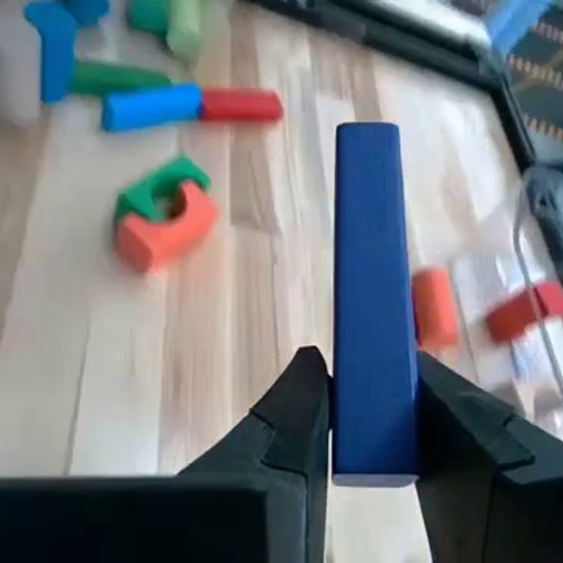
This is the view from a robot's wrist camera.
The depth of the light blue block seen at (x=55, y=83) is 35 centimeters.
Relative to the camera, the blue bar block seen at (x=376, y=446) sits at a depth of 9 centimeters.
